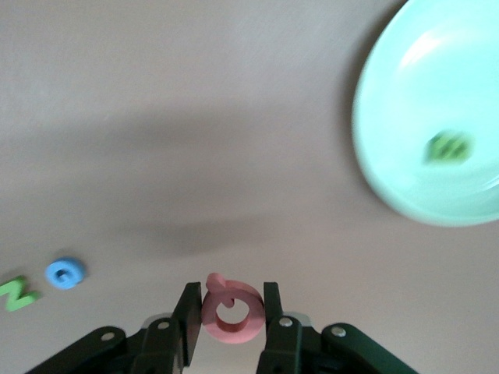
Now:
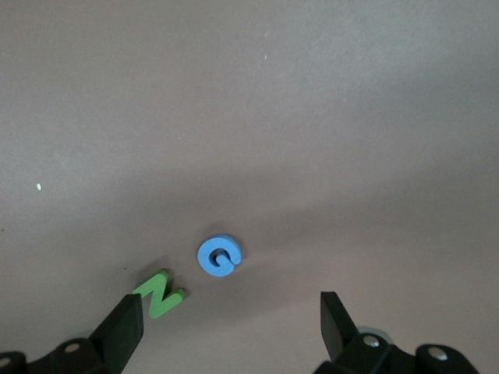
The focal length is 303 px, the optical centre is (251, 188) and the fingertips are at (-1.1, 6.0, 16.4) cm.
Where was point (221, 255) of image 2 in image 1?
[65, 274]
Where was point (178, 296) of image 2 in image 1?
[31, 298]
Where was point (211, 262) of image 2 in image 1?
[56, 278]
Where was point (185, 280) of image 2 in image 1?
[40, 286]
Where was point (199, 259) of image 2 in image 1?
[47, 274]
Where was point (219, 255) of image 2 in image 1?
[63, 274]
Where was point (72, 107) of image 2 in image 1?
out of view
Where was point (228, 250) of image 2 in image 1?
[70, 271]
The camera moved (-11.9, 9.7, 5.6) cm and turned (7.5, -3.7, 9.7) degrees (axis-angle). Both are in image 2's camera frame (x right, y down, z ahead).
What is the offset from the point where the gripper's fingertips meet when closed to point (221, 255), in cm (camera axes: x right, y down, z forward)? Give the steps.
In image 1: (65, 274)
Lens distortion: small
Corrected for the turn = (65, 274) rotated by (-7.5, 3.7, -9.7) degrees = (102, 344)
Parallax in x = 102 - 221 = -119 px
Pixels from centre = 102 - 251 = -149 px
Depth = (focal length * move right - pixels from centre * move ahead) / parallax = (303 * (-11.9) - (-149) * 5.6) / (-119) = (-3605.7 - (-834.4)) / (-119) = -2771.3 / (-119) = 23.3 cm
Right of the camera = (x - centre x) * depth / focal length = (221 - 251) * 23.3 / 303 = -2.3 cm
Down from the camera = (y - centre y) * depth / focal length = (255 - 188) * 23.3 / 303 = 5.2 cm
Offset = (right, down, depth) - fingertips = (-2.3, 5.2, 23.3) - (-1.1, 6.0, 16.4) = (-1.2, -0.8, 6.9) cm
Between the fingers? no
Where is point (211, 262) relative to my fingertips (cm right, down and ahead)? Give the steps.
In image 1: (56, 278)
Lens distortion: small
Corrected for the turn = (56, 278) rotated by (-7.5, 3.7, -9.7) degrees = (94, 350)
Parallax in x = 94 - 211 = -117 px
Pixels from centre = 94 - 251 = -157 px
Depth = (focal length * move right - pixels from centre * move ahead) / parallax = (303 * (-11.9) - (-157) * 5.6) / (-117) = (-3605.7 - (-879.2)) / (-117) = -2726.5 / (-117) = 23.3 cm
Right of the camera = (x - centre x) * depth / focal length = (211 - 251) * 23.3 / 303 = -3.1 cm
Down from the camera = (y - centre y) * depth / focal length = (262 - 188) * 23.3 / 303 = 5.7 cm
Offset = (right, down, depth) - fingertips = (-3.1, 5.7, 23.3) - (-1.1, 6.0, 16.4) = (-2.0, -0.3, 6.9) cm
Between the fingers? no
